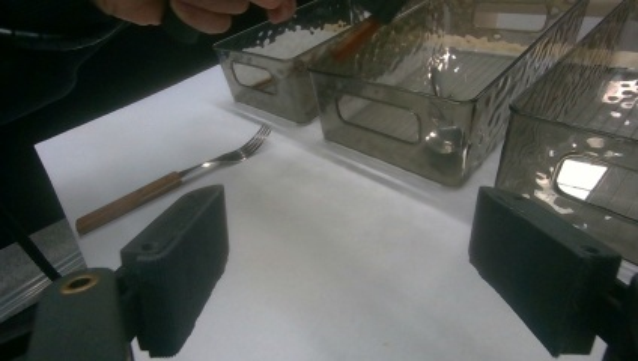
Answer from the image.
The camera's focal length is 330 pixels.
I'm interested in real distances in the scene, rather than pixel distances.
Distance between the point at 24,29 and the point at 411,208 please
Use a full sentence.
The real-world distance between the point at 24,29 and the point at 411,208 is approximately 28.4 centimeters.
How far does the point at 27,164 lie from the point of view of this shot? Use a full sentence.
From where the picture was taken, the point at 27,164 is about 116.5 centimeters away.
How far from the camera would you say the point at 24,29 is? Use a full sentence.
The point at 24,29 has a depth from the camera of 20.5 centimeters.
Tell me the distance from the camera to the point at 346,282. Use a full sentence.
The scene depth at the point at 346,282 is 21.2 centimeters.
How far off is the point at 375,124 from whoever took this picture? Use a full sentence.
The camera is separated from the point at 375,124 by 34.2 centimeters.
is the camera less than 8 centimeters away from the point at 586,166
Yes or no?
no
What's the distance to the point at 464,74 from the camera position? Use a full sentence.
The point at 464,74 lies at roughly 39.2 centimeters from the camera.
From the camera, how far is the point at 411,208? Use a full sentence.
The point at 411,208 has a depth from the camera of 24.9 centimeters.
